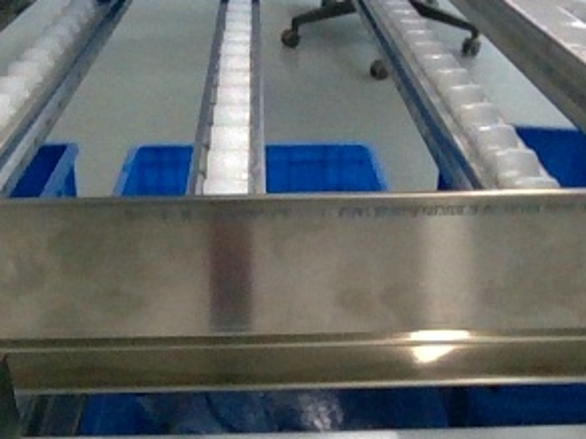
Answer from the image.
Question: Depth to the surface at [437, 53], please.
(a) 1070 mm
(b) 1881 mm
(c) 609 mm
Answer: c

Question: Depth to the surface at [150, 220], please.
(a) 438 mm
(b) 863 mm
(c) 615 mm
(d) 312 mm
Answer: d

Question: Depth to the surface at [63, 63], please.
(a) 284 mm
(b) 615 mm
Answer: b

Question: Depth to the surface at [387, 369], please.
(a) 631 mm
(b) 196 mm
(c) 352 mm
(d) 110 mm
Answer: c

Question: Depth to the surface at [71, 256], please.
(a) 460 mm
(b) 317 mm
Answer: b

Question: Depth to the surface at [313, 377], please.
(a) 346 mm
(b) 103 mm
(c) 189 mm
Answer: a

